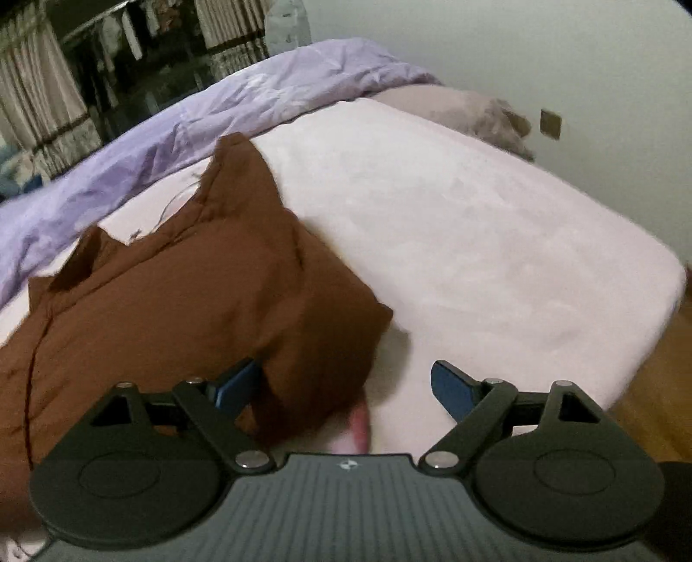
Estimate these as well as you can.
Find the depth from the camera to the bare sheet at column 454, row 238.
23.1 cm or so.
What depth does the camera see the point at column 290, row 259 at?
About 18.0 cm.
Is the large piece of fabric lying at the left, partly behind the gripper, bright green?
Brown
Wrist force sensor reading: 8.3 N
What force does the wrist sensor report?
8.3 N
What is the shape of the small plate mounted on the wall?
Rectangular
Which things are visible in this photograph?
A bed with a pale sheet, a large piece of fabric, a lilac quilt, a pillow-like bundle, curtains, hanging clothes, a wall with a small plate, and a gripper are visible.
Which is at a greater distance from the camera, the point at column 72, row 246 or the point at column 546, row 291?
I think the point at column 72, row 246.
